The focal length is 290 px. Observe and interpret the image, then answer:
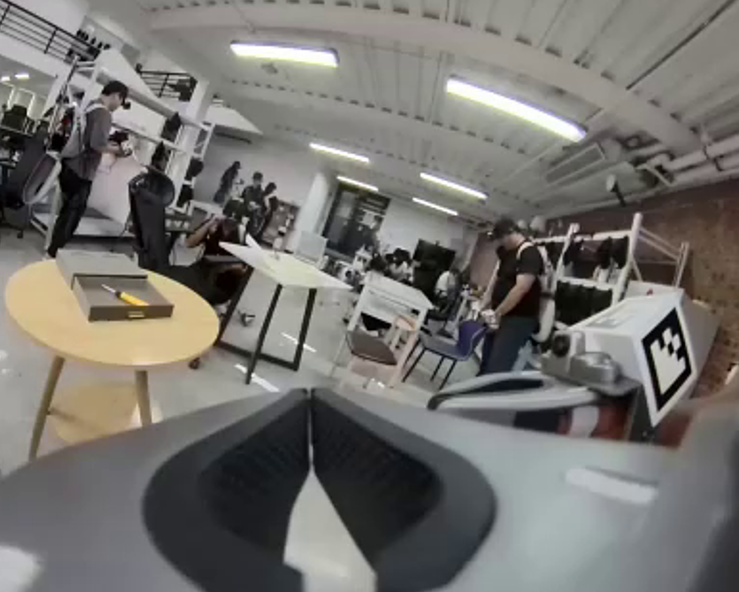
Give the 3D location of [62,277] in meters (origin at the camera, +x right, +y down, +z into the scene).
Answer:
(-0.840, -0.016, 0.522)

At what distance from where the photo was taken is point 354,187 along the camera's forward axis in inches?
196.12

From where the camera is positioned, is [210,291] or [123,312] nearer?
[123,312]

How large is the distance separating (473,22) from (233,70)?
354.8cm

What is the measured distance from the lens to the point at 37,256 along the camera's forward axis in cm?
146.0

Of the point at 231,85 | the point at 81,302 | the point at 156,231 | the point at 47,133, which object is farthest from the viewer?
the point at 231,85

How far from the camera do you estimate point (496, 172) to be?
456.5 cm

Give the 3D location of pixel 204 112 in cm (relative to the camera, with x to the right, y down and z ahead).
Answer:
(-258.6, -297.3, 355.8)

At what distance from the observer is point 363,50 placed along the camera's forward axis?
231.6cm

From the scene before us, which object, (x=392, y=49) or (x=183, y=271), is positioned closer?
(x=183, y=271)

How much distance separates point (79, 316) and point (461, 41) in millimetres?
2772

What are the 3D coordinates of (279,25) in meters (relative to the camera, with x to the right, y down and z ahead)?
(-0.691, -2.428, 1.833)

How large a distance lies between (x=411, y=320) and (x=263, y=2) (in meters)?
3.169

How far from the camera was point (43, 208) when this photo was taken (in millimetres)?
1902

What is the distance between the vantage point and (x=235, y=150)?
4.439m

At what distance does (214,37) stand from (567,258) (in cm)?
487.8

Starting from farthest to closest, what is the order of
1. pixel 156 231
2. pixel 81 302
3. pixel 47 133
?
1. pixel 47 133
2. pixel 156 231
3. pixel 81 302

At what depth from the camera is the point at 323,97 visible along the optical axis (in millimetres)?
3627

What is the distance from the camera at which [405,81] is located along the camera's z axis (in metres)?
2.737

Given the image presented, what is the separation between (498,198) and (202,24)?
528.7 centimetres

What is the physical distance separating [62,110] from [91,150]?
114.9cm

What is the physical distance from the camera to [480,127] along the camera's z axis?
3.307 meters

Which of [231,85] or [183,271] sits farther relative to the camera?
[231,85]
